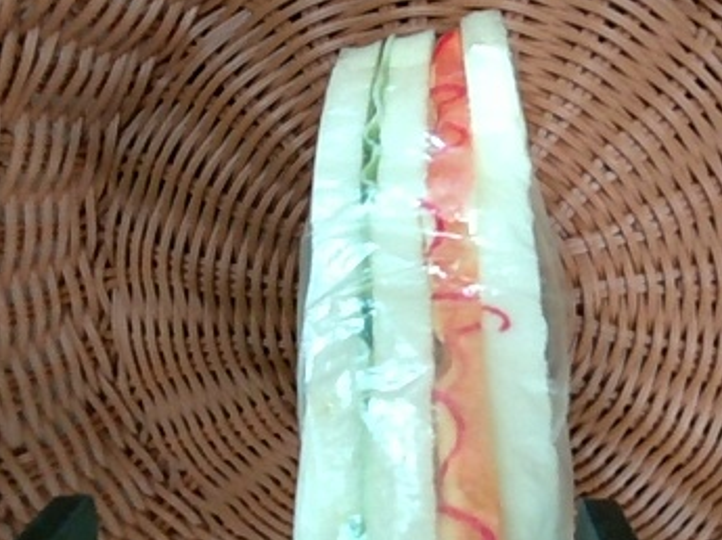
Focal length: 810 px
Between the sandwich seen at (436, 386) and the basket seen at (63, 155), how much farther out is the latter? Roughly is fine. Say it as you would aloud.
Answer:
nine centimetres
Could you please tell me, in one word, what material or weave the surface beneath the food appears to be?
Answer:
Wicker
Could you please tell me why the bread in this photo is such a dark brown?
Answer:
The bread is actually white or very pale, not dark brown.
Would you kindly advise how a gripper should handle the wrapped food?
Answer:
Please grip it gently from the sides, so that the soft contents aren't squashed and the clear wrap isn't torn.
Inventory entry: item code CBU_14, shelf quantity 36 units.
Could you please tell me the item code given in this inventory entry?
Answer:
The code is CBU_14.
